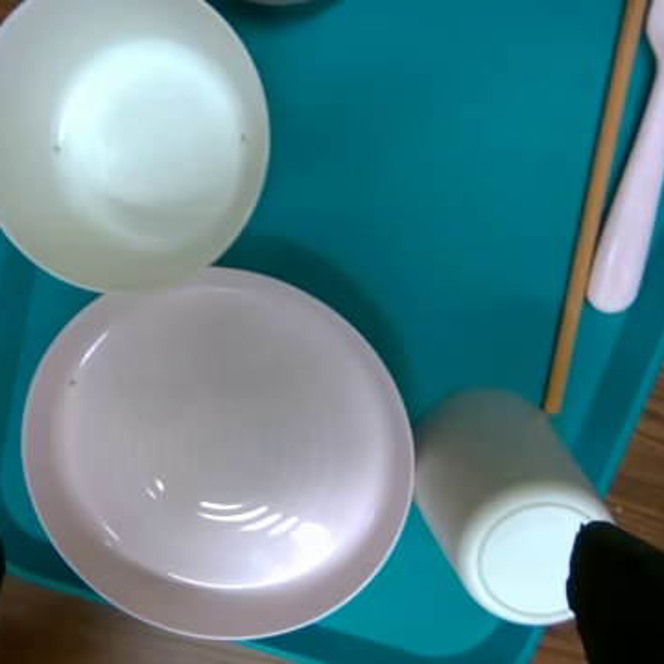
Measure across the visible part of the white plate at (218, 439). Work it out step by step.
Real span ≈ 18.3 cm
Opposite edges: (34, 504), (402, 410)
Apparent span = √((402 - 34)² + (504 - 410)²) = 380 px
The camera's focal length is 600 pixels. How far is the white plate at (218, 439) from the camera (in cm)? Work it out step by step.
Depth = focal length × real span / apparent span = 600 × 18.3 / 380 = 28.9 cm
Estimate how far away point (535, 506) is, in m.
0.20
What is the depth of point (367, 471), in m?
0.29
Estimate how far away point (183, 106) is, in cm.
26.5
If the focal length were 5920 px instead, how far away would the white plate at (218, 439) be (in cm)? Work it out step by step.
Depth = focal length × real span / apparent span = 5920 × 18.3 / 380 = 285.1 cm
